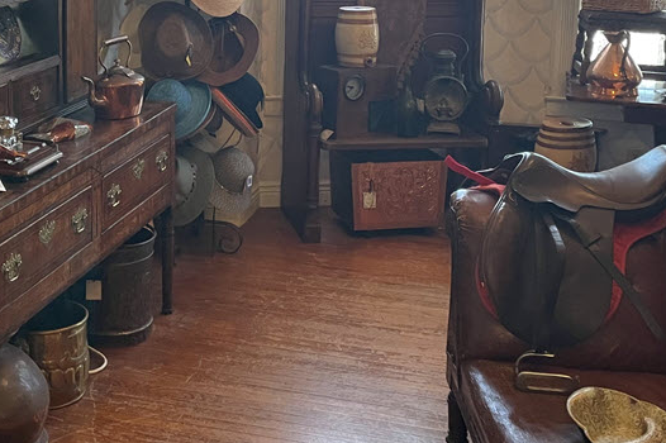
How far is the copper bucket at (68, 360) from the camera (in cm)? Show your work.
Edge pixels: (44, 308), (84, 396)
True size ~ 31.0 cm
Apparent size = sqrt((84 - 44)**2 + (396 - 308)**2) = 97 px
Focal length ~ 1200 px
Depth = focal length * true size / apparent size = 1200 * 31.0 / 97 = 383.5 cm
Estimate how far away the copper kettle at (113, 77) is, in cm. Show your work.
Edge pixels: (113, 37), (113, 121)
True size ~ 30.1 cm
Apparent size = 121 - 37 = 84 px
Depth = focal length * true size / apparent size = 1200 * 30.1 / 84 = 430.0 cm
